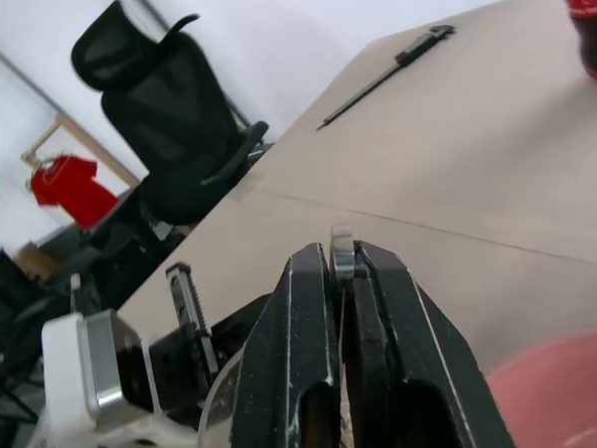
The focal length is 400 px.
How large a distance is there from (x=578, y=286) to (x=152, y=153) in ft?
3.769

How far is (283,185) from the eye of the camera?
56.4cm

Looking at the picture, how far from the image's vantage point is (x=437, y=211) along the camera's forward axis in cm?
33.3

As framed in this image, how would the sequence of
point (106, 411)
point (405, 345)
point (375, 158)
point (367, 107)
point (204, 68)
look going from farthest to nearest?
point (204, 68) > point (367, 107) > point (375, 158) > point (106, 411) > point (405, 345)

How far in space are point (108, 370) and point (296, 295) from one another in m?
0.117

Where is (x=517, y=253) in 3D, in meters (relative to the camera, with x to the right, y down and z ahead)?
(0.144, 0.019, 0.260)

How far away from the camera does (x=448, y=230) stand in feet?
1.023

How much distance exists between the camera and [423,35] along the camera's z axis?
1.925 feet

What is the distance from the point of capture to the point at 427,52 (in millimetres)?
576

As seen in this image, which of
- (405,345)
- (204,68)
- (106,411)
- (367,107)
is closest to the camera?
(405,345)

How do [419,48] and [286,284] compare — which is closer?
[286,284]

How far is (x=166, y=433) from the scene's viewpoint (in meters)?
0.188

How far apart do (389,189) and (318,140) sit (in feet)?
0.749

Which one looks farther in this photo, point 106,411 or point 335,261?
point 106,411

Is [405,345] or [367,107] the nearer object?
[405,345]

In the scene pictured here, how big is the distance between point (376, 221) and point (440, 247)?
0.081m

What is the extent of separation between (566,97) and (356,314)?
1.198ft

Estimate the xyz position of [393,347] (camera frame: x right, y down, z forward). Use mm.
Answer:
(15, 19, 62)

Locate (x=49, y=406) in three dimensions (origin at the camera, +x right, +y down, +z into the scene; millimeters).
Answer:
(-92, 67, 144)

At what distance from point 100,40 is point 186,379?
40.82 inches

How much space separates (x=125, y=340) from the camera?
176 millimetres

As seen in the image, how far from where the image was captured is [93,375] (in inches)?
5.89

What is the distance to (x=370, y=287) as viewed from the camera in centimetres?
7.4
